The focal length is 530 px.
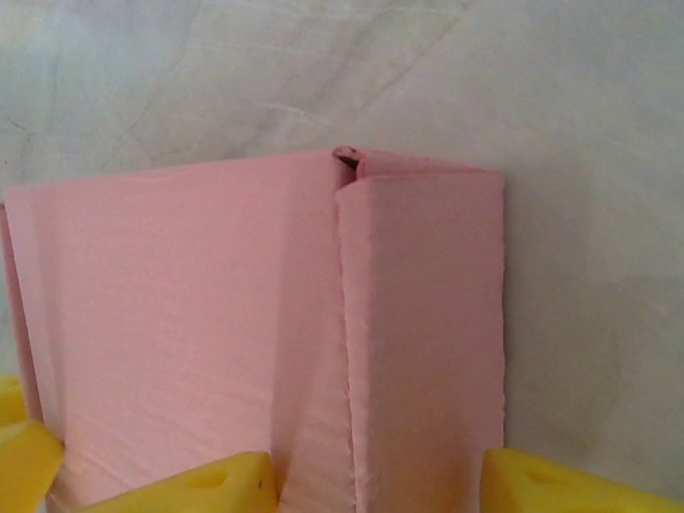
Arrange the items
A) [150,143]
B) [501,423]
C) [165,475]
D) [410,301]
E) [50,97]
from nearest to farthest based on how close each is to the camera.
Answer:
[410,301]
[501,423]
[165,475]
[150,143]
[50,97]

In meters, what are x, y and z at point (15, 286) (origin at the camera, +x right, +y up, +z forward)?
(-0.102, -0.010, 0.170)

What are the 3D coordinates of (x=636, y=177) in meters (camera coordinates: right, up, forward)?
(0.047, 0.013, 0.083)

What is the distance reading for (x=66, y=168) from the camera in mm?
236

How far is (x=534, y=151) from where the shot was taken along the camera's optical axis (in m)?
0.09

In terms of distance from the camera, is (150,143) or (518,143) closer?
(518,143)

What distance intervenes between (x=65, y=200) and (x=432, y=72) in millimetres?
97

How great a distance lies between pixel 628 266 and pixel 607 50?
35mm

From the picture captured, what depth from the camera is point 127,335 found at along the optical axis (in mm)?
126

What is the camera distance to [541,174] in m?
0.09

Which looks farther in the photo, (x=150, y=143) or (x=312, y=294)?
(x=150, y=143)

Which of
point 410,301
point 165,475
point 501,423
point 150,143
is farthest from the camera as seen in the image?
point 150,143

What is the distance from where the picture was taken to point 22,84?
0.26m

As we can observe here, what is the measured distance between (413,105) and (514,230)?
34 mm

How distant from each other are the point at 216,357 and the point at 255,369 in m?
0.01

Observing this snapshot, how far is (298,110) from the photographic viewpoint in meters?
0.13

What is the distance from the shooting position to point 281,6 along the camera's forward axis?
134 mm

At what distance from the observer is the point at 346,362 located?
0.254ft

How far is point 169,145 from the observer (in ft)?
0.58

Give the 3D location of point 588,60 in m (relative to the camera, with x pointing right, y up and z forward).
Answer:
(0.041, 0.032, 0.086)

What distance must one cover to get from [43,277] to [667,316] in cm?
15.6

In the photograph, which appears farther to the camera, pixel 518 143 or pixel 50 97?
pixel 50 97

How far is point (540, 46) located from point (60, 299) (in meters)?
0.14
